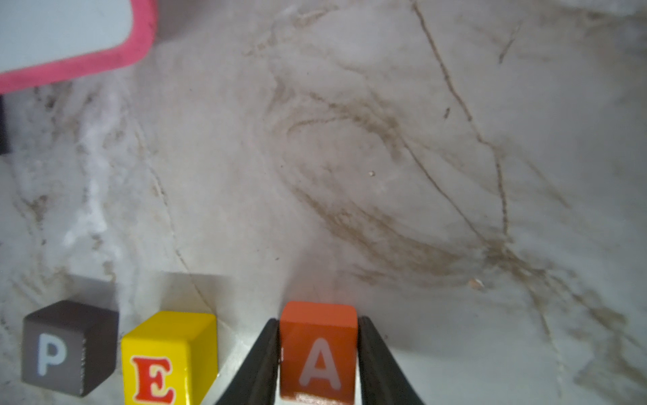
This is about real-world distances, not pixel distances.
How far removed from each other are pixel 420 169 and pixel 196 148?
3.74 inches

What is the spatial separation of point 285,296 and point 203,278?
3.8 centimetres

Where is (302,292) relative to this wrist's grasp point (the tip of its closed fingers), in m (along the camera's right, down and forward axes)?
(-0.008, -0.014, 0.004)

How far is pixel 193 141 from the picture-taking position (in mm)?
100

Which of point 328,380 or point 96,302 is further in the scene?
point 96,302

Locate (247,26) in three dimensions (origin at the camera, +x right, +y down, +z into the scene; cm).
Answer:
(-3.0, -6.7, 9.4)

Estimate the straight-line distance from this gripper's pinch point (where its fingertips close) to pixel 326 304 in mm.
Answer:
11

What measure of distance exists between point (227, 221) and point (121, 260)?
5.6cm

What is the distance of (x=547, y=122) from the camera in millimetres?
85

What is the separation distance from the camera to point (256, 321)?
10.2cm

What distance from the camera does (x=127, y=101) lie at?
101 mm

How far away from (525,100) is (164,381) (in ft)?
0.557

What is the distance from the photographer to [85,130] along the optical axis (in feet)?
0.342

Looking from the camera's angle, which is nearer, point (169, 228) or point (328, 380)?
point (328, 380)

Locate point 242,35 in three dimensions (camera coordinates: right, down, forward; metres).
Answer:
(-0.032, -0.064, 0.095)

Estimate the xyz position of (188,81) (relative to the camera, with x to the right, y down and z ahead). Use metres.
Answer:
(-0.056, -0.048, 0.098)

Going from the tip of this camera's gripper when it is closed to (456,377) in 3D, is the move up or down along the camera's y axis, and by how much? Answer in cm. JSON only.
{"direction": "down", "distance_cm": 1.8}

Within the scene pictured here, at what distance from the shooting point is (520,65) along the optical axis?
8.5cm

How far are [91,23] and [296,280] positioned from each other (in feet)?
0.349

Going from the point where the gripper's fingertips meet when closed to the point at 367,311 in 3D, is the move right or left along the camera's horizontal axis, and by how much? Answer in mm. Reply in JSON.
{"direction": "right", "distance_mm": 20}

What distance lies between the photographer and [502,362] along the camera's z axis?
9.2 cm

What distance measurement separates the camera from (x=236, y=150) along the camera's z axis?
98 millimetres

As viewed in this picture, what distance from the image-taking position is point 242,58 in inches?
3.75

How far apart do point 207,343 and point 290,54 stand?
0.118m
